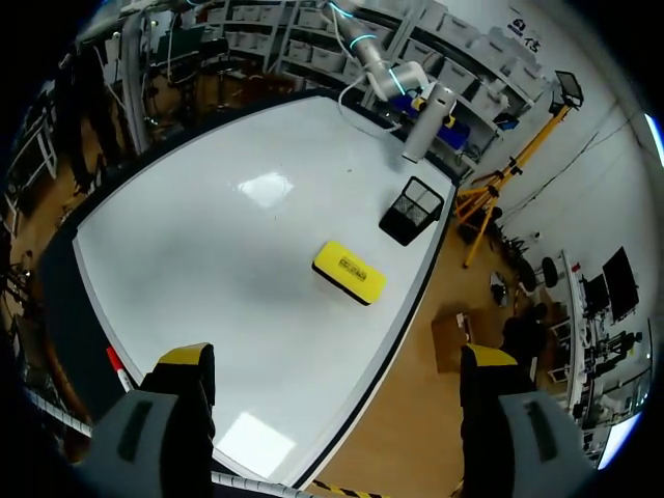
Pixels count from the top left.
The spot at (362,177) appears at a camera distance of 0.476 metres.
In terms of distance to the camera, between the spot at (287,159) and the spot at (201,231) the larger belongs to the spot at (287,159).
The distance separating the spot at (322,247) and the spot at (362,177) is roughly 0.219 metres.
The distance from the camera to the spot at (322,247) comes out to 0.354 metres.
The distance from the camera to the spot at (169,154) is 0.341 metres.
